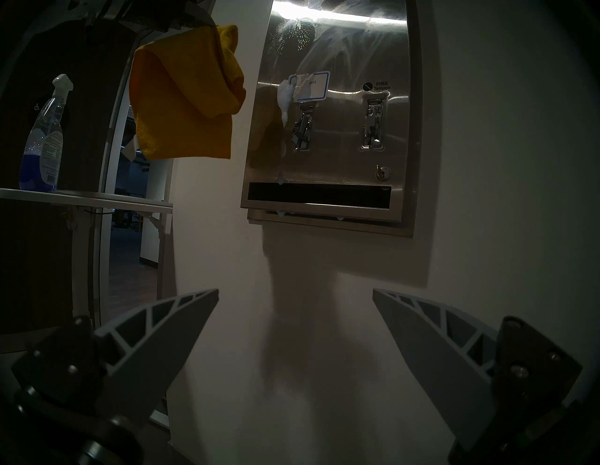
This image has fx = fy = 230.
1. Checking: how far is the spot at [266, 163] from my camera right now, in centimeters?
Approx. 43.9cm
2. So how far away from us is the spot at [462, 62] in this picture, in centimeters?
Approx. 33.0cm
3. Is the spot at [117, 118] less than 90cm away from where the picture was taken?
No
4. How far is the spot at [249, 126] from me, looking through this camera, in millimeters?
Approx. 517mm
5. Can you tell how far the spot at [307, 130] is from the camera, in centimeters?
Approx. 40.1cm
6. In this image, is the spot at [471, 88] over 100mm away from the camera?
Yes
